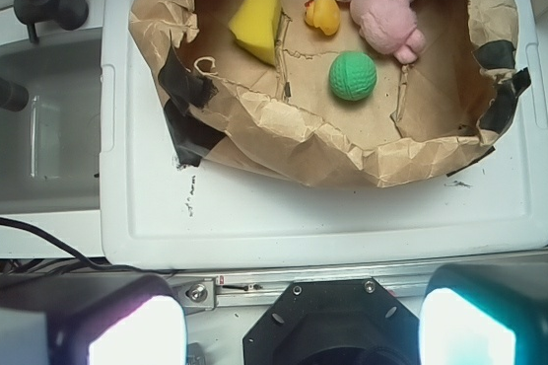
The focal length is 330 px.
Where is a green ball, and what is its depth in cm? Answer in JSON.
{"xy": [352, 75], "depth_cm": 25.8}
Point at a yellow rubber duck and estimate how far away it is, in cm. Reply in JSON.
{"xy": [322, 14], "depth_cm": 27.5}
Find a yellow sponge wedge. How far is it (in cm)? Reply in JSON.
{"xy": [254, 22], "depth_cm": 26.6}
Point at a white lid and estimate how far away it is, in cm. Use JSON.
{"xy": [336, 220], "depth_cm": 27.4}
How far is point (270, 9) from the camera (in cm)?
26.8
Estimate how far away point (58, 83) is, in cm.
30.4
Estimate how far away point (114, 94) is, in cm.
28.6
